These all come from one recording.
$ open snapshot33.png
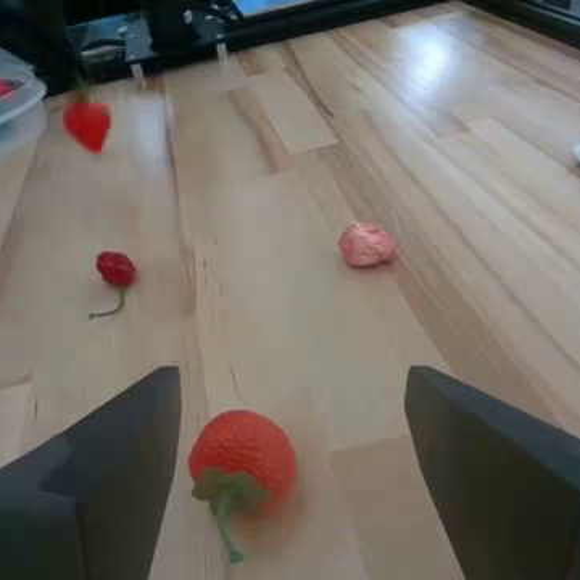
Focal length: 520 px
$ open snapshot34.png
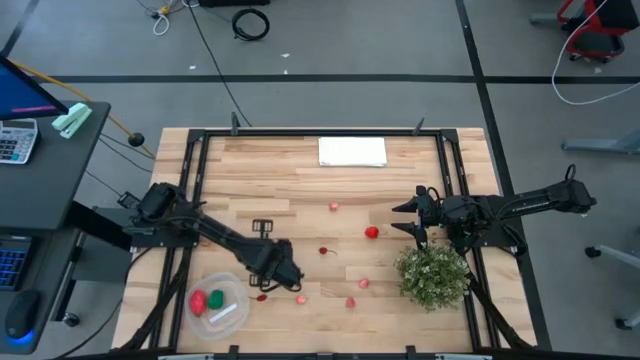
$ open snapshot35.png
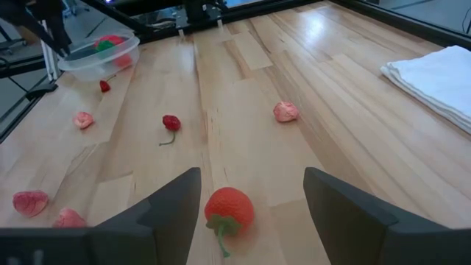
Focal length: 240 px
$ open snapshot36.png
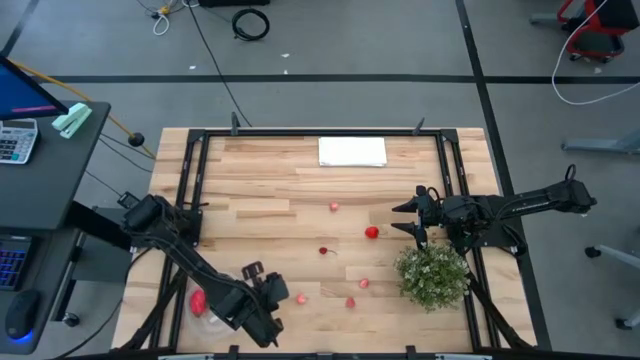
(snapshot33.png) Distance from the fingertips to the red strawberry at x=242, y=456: 8.8 cm.
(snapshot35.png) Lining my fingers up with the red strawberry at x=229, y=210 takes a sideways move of 1.3 cm left.
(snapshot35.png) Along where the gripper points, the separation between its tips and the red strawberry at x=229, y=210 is 5.8 cm.
